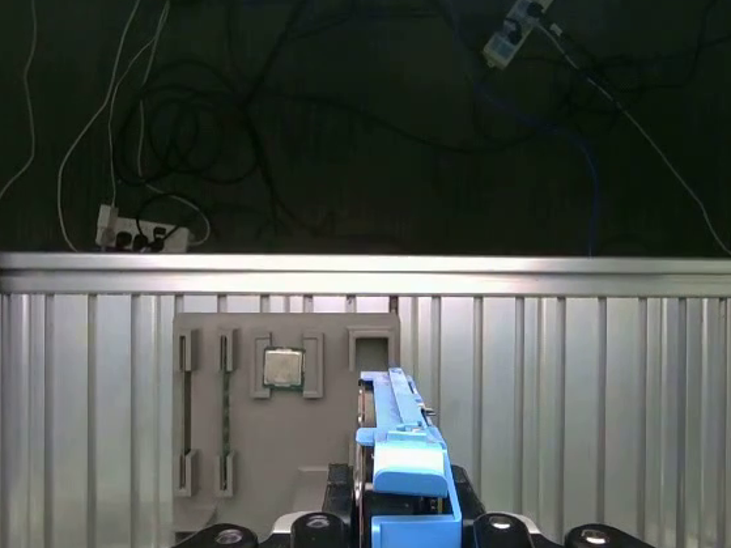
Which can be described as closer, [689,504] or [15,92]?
[689,504]

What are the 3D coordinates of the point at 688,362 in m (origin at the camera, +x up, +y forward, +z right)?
(-0.085, 0.487, 0.310)

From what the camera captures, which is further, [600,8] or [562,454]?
[600,8]

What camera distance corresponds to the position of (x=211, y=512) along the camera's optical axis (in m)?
0.451

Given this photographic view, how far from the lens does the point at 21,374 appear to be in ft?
1.539

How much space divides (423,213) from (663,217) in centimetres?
62.9

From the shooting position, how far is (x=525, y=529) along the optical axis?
0.109m

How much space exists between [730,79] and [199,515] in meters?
1.581

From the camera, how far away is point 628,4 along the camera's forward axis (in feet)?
4.351

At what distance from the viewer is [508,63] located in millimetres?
1317

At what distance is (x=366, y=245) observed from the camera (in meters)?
1.307

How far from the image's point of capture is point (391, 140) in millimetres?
1310

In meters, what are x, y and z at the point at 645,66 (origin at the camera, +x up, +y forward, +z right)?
(0.535, 1.328, 0.721)

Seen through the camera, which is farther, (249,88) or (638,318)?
(249,88)

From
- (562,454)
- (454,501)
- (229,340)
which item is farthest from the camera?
(562,454)

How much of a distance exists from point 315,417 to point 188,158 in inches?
39.87

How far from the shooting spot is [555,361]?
1.587 feet

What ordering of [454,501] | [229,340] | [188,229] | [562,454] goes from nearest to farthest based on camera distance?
[454,501]
[229,340]
[562,454]
[188,229]

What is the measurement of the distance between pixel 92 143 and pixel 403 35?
825 mm

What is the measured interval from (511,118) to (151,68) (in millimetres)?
917

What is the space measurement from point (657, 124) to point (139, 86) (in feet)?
4.340

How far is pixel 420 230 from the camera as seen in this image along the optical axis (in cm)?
131.2

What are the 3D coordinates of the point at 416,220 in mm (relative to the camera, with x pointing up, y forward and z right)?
(135, 1311, 129)
